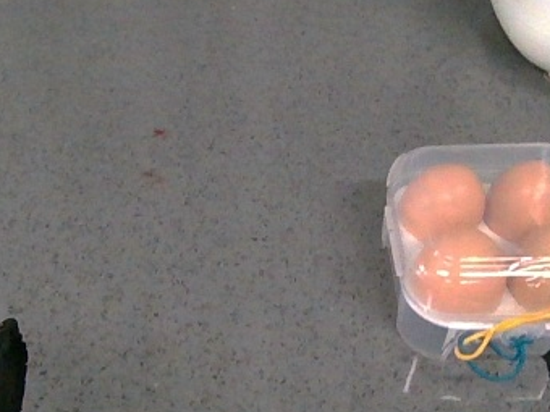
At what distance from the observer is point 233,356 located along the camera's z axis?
1.053 ft

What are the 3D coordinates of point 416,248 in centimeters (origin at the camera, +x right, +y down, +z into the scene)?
(6.7, 2.0, 31.4)

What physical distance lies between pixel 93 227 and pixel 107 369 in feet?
0.338

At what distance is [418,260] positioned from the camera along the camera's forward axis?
1.011 feet

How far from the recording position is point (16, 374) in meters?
0.094

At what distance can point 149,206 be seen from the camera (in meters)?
0.400

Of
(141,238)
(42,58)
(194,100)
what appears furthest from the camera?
(42,58)

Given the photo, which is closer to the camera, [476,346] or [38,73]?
[476,346]

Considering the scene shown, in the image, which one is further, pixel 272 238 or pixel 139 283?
pixel 272 238

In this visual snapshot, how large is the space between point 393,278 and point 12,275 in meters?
0.213

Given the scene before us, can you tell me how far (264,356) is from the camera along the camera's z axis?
0.321 metres

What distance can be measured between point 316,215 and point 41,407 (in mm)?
190

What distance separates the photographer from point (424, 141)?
0.451m

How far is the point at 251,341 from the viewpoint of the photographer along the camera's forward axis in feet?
1.075

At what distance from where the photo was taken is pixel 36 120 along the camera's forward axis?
0.464 m

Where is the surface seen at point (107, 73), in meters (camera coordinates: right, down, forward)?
(-0.135, -0.107, 0.512)

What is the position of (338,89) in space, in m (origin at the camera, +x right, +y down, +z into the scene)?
(0.048, -0.088, 0.496)

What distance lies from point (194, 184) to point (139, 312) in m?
0.105

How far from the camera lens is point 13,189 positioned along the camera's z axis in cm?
40.9

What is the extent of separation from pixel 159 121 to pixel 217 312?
179 millimetres

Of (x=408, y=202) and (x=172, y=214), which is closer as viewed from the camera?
(x=408, y=202)

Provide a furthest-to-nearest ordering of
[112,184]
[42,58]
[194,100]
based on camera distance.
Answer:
[42,58], [194,100], [112,184]

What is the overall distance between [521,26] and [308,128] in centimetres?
18.0
